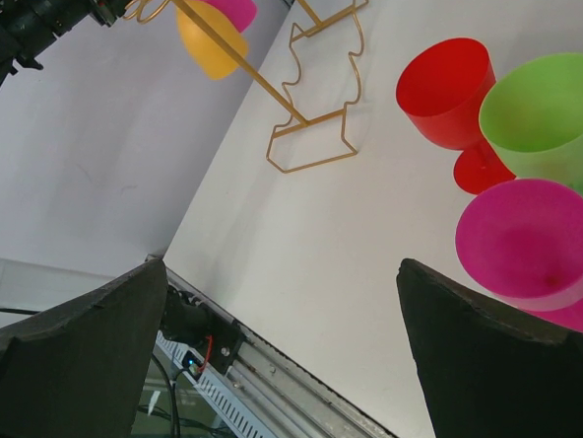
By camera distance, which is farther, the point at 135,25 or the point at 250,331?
the point at 135,25

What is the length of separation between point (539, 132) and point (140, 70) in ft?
2.426

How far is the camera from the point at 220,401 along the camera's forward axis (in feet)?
1.897

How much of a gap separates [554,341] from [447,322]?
3.3 cm

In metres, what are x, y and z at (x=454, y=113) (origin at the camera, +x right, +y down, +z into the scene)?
(0.138, -0.089, 0.327)

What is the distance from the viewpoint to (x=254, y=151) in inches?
30.93

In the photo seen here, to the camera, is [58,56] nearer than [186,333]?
No

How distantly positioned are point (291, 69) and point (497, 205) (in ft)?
2.084

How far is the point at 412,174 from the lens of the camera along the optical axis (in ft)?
1.713

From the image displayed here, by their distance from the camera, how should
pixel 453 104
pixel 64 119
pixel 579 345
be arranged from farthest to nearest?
pixel 64 119, pixel 453 104, pixel 579 345

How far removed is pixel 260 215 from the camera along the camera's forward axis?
69.4 cm

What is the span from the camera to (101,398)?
0.094 meters

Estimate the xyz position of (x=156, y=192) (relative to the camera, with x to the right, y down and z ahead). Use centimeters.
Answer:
(-31.0, -6.0, 87.4)

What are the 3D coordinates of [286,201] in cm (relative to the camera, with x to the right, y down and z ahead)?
(-1.0, -3.0, 66.3)

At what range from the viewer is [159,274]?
13.9cm

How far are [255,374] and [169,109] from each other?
0.596 metres

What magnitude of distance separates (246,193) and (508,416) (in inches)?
27.09

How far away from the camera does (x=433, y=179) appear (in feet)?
1.636

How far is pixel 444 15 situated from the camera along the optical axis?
598 millimetres

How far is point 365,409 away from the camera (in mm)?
436

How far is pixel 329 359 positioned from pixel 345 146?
0.328m

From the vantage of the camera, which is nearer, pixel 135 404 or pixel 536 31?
pixel 135 404

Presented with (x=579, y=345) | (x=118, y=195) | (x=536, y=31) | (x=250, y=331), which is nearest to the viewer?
(x=579, y=345)
